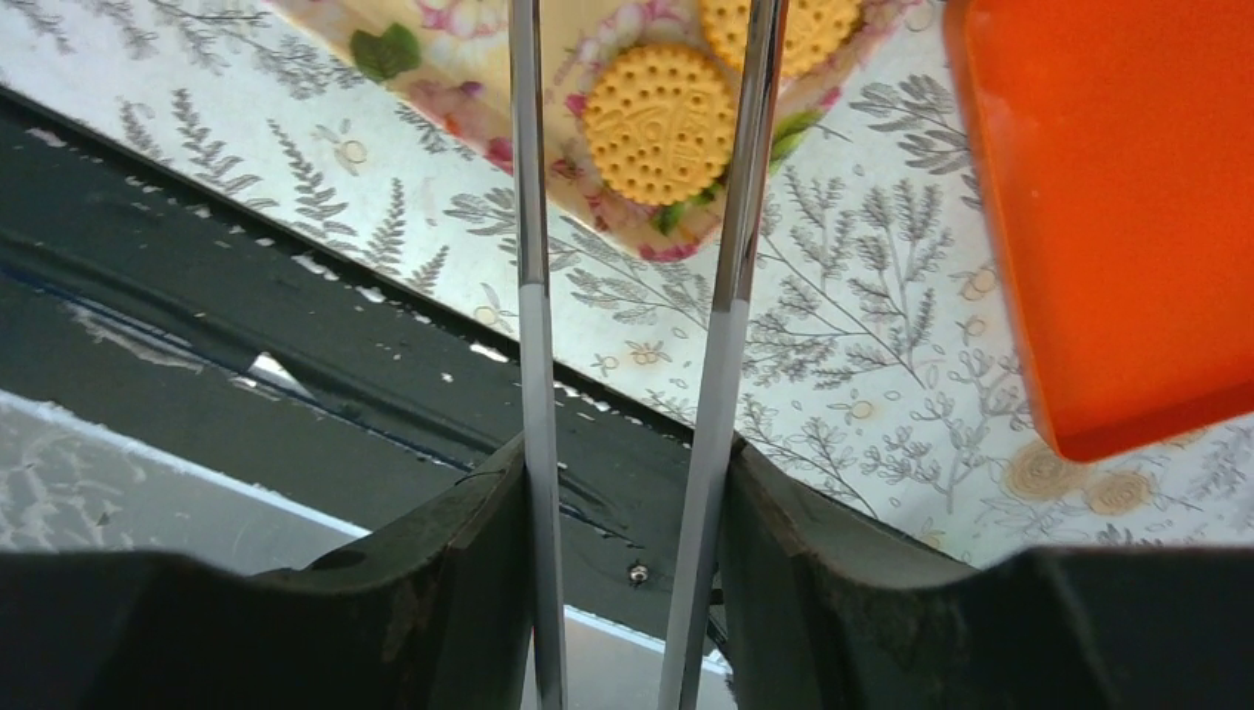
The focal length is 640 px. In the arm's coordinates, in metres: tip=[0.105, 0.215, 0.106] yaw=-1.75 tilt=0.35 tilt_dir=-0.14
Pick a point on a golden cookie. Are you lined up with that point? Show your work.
Golden cookie: pixel (660, 111)
Spot straight below the gripper: (637, 272)
Error right in the image ≈ 0.008 m
Error up in the image ≈ 0.059 m
Image right, in the arm's axes = (cos(yaw), sin(yaw)) = (cos(-1.75), sin(-1.75)) = (-0.178, -0.984)
Image up, in the arm's axes = (-sin(yaw), cos(yaw)) = (0.984, -0.178)
Move = error right × image right + error up × image up = 0.008 × (-0.178, -0.984) + 0.059 × (0.984, -0.178) = (0.057, -0.018) m
Target = tip + move = (0.105, 0.215) + (0.057, -0.018) = (0.162, 0.197) m
Distance to move = √(0.057² + (-0.018)²) = 0.060 m
Lined up (within 0.02 m)? 0.060 ≥ 0.02, so no
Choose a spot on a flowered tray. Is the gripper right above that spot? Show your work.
Flowered tray: pixel (429, 45)
Spot straight below the gripper: (637, 272)
Error right in the image ≈ -0.064 m
Error up in the image ≈ 0.079 m
Image right, in the arm's axes = (cos(yaw), sin(yaw)) = (cos(-1.75), sin(-1.75)) = (-0.178, -0.984)
Image up, in the arm's axes = (-sin(yaw), cos(yaw)) = (0.984, -0.178)
Move = error right × image right + error up × image up = -0.064 × (-0.178, -0.984) + 0.079 × (0.984, -0.178) = (0.089, 0.049) m
Target = tip + move = (0.105, 0.215) + (0.089, 0.049) = (0.194, 0.264) m
Distance to move = √(0.089² + 0.049²) = 0.102 m
Lined up (within 0.02 m)? 0.102 ≥ 0.02, so no
